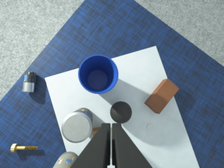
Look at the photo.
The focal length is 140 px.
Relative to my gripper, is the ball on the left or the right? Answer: Right, no doubt.
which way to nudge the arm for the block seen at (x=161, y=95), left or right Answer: Right, I think.
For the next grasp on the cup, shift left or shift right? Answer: Left, as far as I can tell.
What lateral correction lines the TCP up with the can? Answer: 5.8 cm left or so.
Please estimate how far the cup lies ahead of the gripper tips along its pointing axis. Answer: 26.5 cm ahead.
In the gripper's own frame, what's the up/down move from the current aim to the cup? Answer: Around 5.3 cm up, I think.
